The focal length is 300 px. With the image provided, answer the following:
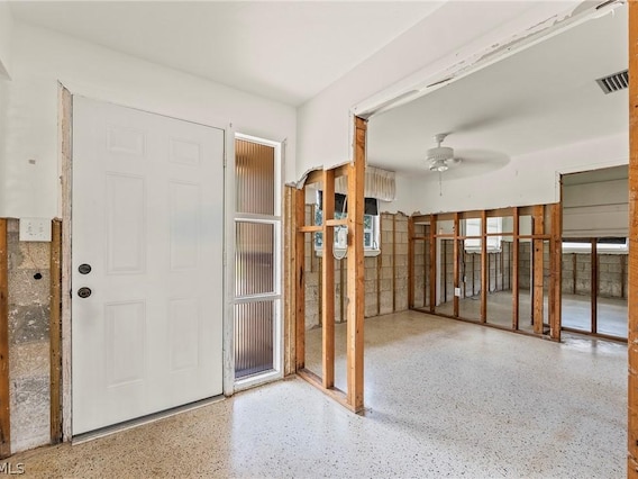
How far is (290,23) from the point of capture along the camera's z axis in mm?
1736

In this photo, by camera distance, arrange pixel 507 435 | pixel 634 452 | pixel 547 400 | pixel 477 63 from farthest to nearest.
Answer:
1. pixel 547 400
2. pixel 507 435
3. pixel 477 63
4. pixel 634 452

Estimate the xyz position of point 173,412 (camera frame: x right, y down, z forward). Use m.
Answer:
(-1.05, 1.23, 2.09)

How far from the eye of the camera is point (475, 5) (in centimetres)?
149

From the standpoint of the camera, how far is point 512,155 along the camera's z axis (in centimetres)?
445

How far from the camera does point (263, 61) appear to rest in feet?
6.83

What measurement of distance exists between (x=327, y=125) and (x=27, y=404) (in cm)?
269

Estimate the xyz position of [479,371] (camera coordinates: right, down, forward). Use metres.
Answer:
(1.56, 1.29, 3.01)

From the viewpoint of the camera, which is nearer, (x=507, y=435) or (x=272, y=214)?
(x=507, y=435)

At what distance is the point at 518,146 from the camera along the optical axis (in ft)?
13.3

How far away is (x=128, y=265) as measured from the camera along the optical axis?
195 centimetres

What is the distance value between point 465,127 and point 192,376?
3.55 metres

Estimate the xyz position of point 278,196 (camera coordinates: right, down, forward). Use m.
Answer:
(-0.38, -0.39, 2.68)

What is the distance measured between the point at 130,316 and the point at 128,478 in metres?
0.90

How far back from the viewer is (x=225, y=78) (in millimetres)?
2271

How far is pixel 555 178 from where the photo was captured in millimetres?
4135

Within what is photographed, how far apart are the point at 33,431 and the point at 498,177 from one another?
5.78 m

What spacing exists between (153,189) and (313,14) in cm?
150

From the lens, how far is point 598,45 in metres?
2.00

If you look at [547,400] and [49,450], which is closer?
[49,450]

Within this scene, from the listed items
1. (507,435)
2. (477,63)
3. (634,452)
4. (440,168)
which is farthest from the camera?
(440,168)

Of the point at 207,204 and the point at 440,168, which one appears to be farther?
the point at 440,168

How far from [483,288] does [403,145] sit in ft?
8.58
